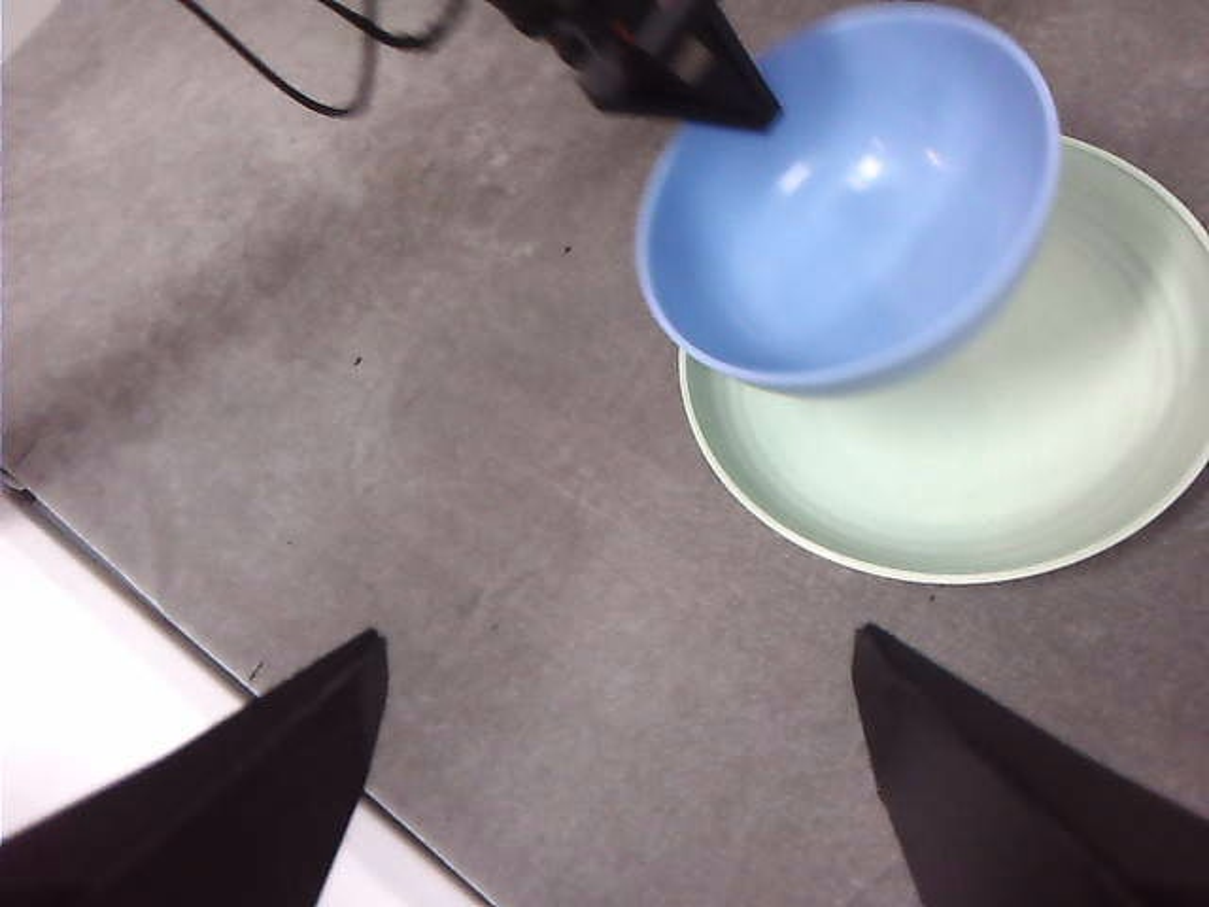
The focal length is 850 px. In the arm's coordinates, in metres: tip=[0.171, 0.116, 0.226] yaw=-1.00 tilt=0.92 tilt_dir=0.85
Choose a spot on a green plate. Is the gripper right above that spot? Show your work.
Green plate: pixel (1021, 456)
Where the gripper would land: (812, 810)
Offset right in the picture ≈ 0.088 m
Offset up in the picture ≈ 0.119 m
Picture right, in the arm's axes = (cos(yaw), sin(yaw)) = (cos(-1.00), sin(-1.00)) = (0.540, -0.841)
Picture up, in the arm's axes = (-sin(yaw), cos(yaw)) = (0.841, 0.540)
Move = offset right × picture right + offset up × picture up = 0.088 × (0.540, -0.841) + 0.119 × (0.841, 0.540) = (0.148, -0.010) m
Goal = tip + move = (0.171, 0.116) + (0.148, -0.010) = (0.319, 0.106) m
Length of the move = √(0.148² + (-0.010)²) = 0.148 m
Lined up (within 0.02 m)? 0.148 ≥ 0.02, so no
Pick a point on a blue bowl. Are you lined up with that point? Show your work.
Blue bowl: pixel (851, 189)
Where the gripper would land: (812, 810)
Offset right in the picture ≈ 0.042 m
Offset up in the picture ≈ 0.207 m
Picture right, in the arm's axes = (cos(yaw), sin(yaw)) = (cos(-1.00), sin(-1.00)) = (0.540, -0.841)
Picture up, in the arm's axes = (-sin(yaw), cos(yaw)) = (0.841, 0.540)
Move = offset right × picture right + offset up × picture up = 0.042 × (0.540, -0.841) + 0.207 × (0.841, 0.540) = (0.197, 0.076) m
Goal = tip + move = (0.171, 0.116) + (0.197, 0.076) = (0.368, 0.192) m
Length of the move = √(0.197² + 0.076²) = 0.211 m
Lined up (within 0.02 m)? 0.211 ≥ 0.02, so no
